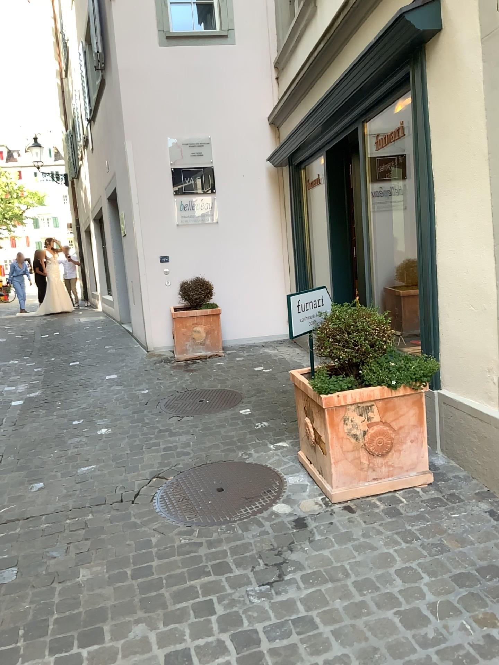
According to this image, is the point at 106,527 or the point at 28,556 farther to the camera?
the point at 106,527

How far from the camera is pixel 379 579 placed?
7.09 feet

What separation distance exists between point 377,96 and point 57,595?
3264 mm

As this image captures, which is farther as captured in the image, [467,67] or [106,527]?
[106,527]

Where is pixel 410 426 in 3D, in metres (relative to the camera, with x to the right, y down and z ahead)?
(0.81, 0.48, 2.81)

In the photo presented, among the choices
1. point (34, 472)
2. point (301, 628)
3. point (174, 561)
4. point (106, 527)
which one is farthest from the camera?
point (34, 472)

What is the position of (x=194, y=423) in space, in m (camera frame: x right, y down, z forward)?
(-0.41, 0.68, 4.08)

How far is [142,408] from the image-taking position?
14.8 feet

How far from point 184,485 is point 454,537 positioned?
4.75 ft

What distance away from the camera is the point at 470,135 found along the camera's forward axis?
2607 millimetres

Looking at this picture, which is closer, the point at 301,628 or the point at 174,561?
the point at 301,628

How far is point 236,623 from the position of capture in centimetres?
201

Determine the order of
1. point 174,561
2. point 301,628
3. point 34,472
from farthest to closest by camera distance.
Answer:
point 34,472
point 174,561
point 301,628

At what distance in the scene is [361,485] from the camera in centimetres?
278

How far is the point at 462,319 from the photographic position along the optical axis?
9.63 ft

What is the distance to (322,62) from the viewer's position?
183 inches

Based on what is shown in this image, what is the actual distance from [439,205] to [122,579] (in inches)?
93.7

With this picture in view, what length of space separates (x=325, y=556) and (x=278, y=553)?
0.20 metres

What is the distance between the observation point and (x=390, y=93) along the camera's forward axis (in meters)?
3.36

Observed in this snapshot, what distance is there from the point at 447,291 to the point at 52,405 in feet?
11.3

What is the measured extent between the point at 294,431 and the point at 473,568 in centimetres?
170

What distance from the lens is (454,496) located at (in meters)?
2.72

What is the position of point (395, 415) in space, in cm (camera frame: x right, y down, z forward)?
(72, 43, 277)
